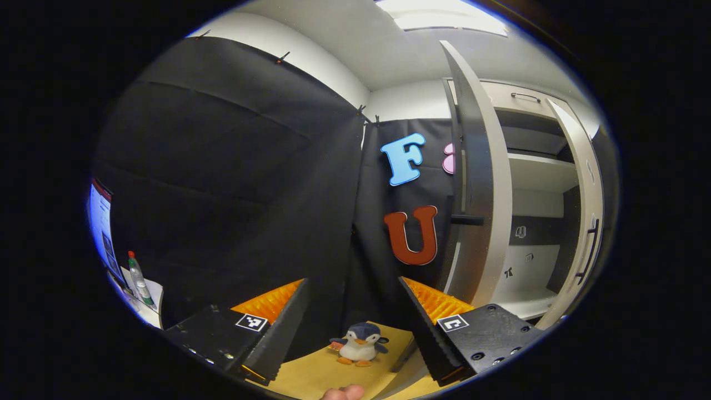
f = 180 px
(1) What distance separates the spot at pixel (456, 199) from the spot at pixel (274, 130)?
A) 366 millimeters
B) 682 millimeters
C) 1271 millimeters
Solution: B)
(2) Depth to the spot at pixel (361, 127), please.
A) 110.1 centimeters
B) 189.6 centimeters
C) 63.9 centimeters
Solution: A)
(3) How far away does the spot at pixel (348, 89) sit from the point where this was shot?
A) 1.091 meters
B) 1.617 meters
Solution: B)
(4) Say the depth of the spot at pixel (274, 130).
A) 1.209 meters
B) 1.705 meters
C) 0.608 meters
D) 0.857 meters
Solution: C)
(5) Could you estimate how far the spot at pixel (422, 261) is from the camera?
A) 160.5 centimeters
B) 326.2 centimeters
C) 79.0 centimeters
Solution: C)
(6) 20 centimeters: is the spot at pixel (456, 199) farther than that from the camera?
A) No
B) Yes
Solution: B)
